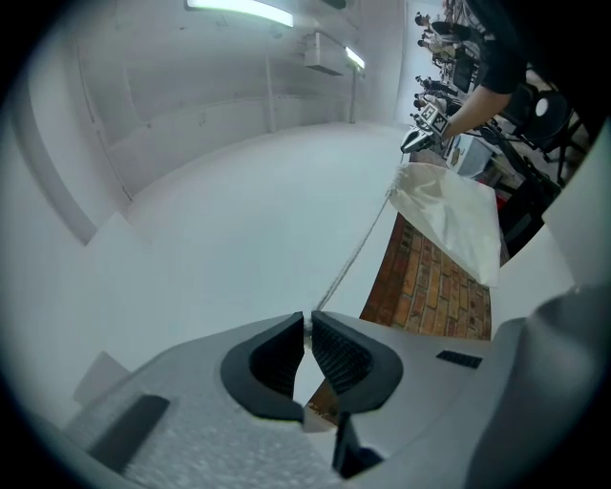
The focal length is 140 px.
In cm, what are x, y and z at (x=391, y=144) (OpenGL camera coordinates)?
(98.9, 111.0, -129.9)

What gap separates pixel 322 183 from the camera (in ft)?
2.163

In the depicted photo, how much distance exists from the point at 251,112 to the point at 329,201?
5.435ft

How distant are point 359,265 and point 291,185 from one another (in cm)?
47.1

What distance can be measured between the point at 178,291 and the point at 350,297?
1.510ft

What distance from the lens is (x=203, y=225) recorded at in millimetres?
481

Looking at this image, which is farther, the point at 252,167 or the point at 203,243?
the point at 252,167

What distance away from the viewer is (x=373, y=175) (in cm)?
74.2

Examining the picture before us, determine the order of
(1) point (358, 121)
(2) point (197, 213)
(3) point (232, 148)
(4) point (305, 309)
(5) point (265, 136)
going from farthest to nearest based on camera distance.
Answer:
(1) point (358, 121), (5) point (265, 136), (3) point (232, 148), (2) point (197, 213), (4) point (305, 309)

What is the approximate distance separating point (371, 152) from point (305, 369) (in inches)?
55.57

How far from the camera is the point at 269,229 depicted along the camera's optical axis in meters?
0.465

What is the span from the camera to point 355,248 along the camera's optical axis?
415 mm

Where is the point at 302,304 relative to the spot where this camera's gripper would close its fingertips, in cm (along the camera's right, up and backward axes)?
(-1.3, -8.7, -20.4)

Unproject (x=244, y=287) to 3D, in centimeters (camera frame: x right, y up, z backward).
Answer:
(-14.8, -11.1, -33.7)

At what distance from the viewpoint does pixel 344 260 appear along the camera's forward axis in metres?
0.392

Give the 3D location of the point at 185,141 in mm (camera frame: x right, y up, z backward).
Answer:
(-1095, 934, -940)

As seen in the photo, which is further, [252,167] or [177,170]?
[177,170]

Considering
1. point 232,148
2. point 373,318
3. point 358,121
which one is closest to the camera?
point 373,318

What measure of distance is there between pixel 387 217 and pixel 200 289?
0.666m

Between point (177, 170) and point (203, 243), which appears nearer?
point (203, 243)

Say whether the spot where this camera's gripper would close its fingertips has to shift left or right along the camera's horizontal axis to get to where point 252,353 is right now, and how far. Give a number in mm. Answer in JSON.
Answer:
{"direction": "left", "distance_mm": 32}

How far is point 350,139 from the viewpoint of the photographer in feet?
4.182

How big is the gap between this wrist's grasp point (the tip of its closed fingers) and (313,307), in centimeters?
22.1

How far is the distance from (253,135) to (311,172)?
1.290m

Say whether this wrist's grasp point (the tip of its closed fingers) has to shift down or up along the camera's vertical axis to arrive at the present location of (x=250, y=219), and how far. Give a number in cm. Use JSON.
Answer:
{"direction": "up", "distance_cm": 13.9}

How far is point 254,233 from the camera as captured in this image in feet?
1.490

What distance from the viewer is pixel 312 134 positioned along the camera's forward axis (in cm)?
141.9
